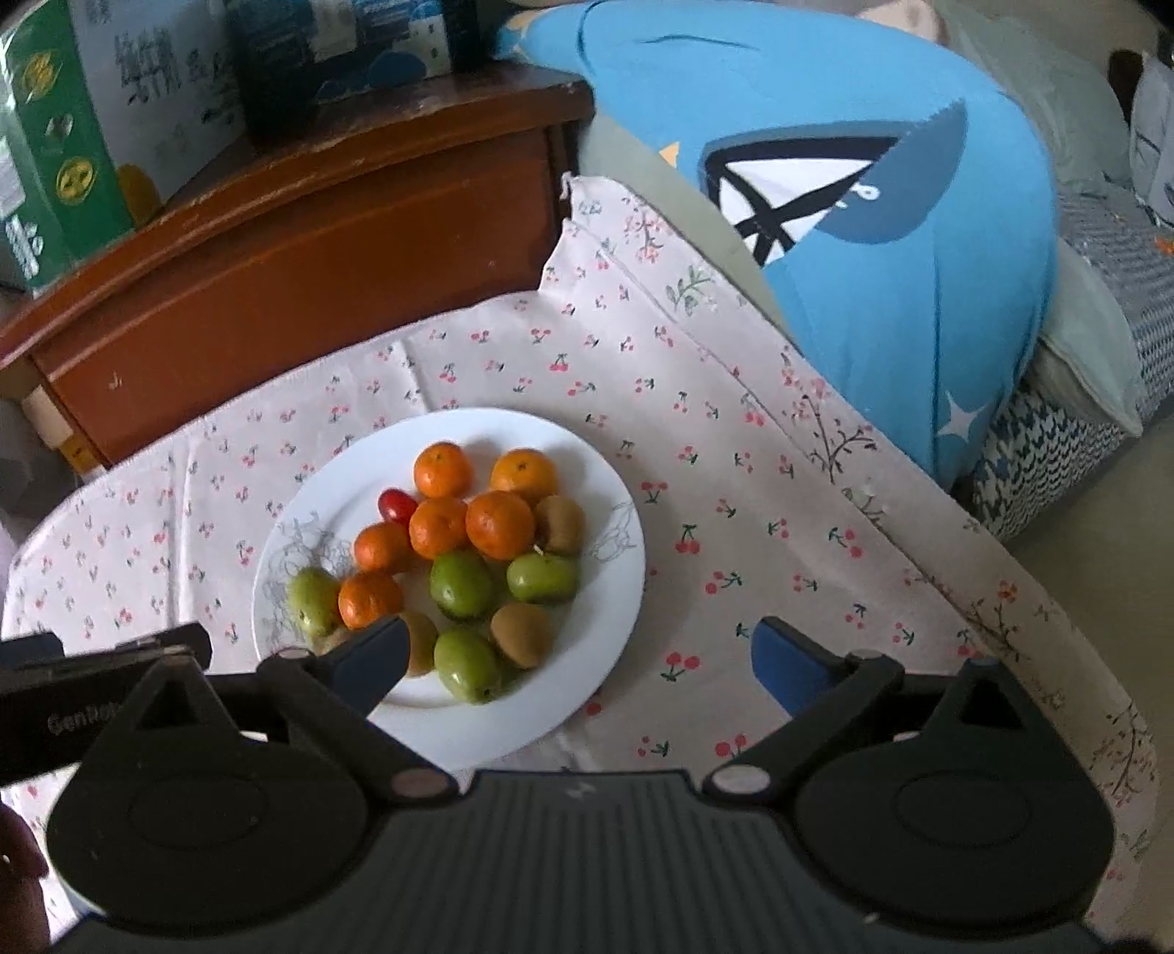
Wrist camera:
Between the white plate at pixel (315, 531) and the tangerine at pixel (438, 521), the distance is 85 millimeters.
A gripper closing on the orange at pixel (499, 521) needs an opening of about 32 millimeters.
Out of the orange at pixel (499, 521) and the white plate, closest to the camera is the orange.
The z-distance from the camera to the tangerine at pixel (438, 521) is 249 millimeters.
